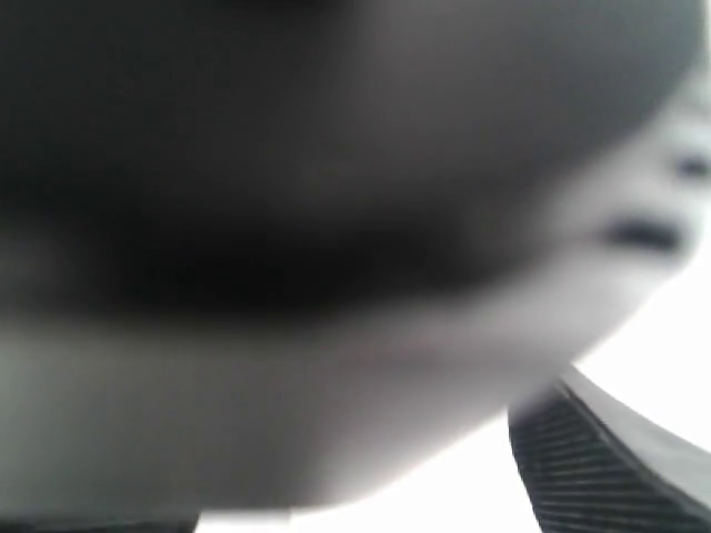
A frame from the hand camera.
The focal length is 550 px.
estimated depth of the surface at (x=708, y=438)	14.4 centimetres
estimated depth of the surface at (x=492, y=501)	13.7 centimetres
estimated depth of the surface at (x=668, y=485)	6.2 centimetres
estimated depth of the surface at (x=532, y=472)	10.3 centimetres
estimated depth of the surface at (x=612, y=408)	8.4 centimetres
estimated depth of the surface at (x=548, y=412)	9.6 centimetres
